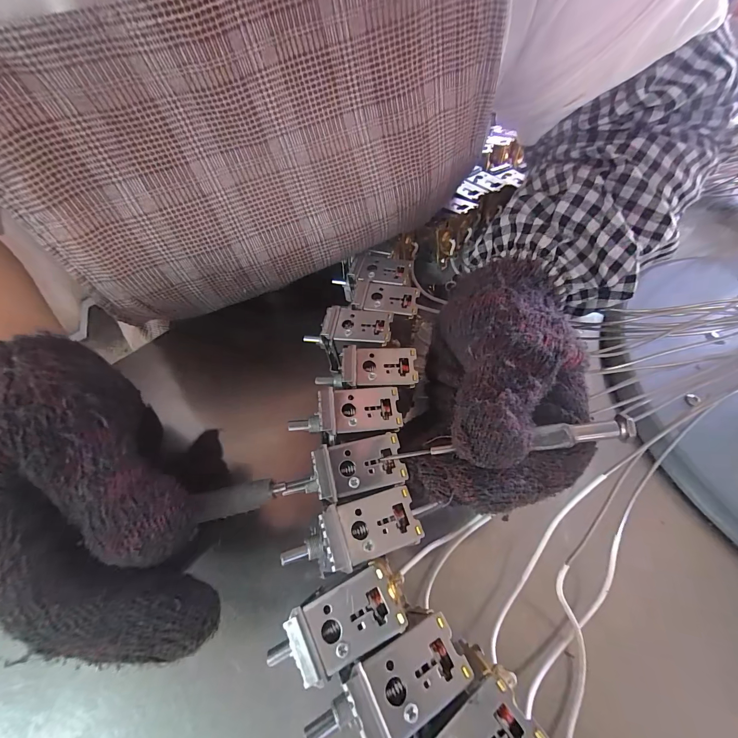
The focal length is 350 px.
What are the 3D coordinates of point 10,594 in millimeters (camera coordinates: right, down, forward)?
(-106, 66, 102)

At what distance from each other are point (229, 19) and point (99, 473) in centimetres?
17.3

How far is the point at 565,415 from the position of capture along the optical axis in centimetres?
14.4

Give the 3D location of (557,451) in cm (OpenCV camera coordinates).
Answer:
(7.5, 3.3, 13.7)

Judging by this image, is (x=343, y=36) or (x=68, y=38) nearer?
(x=68, y=38)

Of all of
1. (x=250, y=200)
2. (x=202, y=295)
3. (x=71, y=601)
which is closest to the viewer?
(x=71, y=601)

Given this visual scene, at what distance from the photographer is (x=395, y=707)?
0.347 ft

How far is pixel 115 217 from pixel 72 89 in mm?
47

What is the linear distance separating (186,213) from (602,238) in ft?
0.71

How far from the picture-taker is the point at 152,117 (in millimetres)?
150

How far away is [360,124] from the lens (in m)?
0.17

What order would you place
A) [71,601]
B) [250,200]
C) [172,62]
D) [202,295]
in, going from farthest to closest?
[202,295] > [250,200] > [172,62] > [71,601]

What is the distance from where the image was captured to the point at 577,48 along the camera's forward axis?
0.18 meters

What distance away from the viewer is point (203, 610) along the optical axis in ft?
0.38

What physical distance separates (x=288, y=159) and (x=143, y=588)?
0.19 m

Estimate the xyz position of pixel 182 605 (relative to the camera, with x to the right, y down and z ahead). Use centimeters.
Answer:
(-6.1, 7.8, 11.3)

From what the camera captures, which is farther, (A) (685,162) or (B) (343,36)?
(A) (685,162)

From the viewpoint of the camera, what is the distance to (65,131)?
5.51 inches

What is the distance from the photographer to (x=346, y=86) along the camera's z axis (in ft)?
0.53

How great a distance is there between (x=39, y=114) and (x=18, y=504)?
14.5 centimetres

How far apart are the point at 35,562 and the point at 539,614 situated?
21.4 centimetres

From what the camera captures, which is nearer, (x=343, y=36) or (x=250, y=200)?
(x=343, y=36)

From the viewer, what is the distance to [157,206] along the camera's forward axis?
165mm
